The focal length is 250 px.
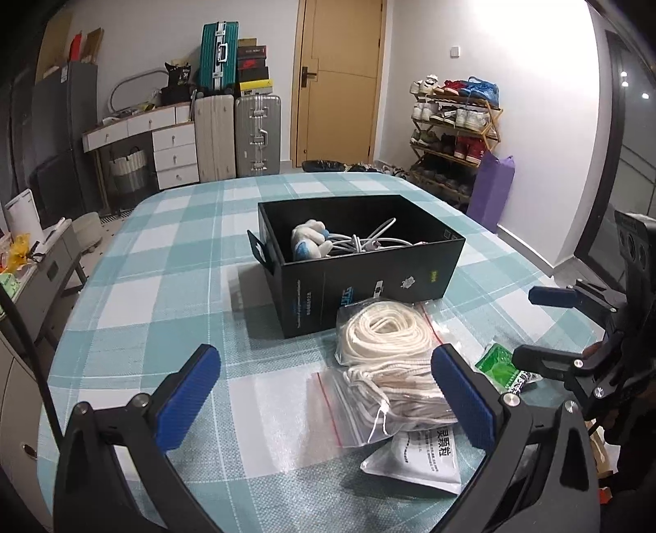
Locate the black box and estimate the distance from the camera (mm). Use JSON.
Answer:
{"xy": [369, 262], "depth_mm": 185}

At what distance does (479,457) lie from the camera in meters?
0.116

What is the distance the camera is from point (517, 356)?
124 mm

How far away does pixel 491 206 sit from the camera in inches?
49.07

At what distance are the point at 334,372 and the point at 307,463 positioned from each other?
73 mm

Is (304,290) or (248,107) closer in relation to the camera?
(304,290)

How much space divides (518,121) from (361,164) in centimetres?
157.6

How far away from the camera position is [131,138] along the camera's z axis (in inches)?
56.47

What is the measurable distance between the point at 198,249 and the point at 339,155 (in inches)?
98.26

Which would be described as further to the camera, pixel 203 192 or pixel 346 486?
pixel 203 192

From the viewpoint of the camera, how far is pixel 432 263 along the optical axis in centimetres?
21.6

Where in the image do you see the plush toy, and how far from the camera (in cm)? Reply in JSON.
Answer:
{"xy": [310, 243], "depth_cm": 20.7}

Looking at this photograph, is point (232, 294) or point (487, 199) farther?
point (487, 199)

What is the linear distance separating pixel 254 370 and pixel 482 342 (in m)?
0.209

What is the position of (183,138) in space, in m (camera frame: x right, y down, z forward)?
(-1.048, -0.984, 1.434)

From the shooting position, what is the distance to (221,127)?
4.907ft

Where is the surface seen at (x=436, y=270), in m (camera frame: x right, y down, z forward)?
(0.104, -0.002, 0.223)

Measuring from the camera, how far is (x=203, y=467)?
0.107 m

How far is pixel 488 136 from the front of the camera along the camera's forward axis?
3.835 ft
